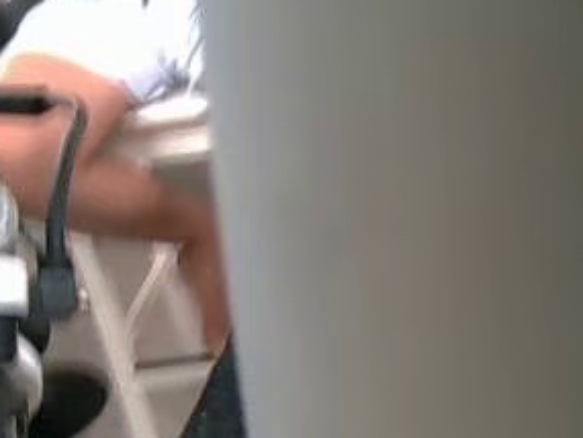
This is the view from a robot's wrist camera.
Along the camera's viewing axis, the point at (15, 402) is 27.7 centimetres out.
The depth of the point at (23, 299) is 27.1 centimetres.
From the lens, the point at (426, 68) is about 4.2 centimetres away.
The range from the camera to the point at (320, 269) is 4.8 centimetres.
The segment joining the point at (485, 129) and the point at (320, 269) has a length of 1.3 centimetres.
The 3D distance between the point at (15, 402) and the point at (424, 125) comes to 26.1 centimetres.
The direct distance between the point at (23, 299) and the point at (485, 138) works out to 24.9 centimetres.
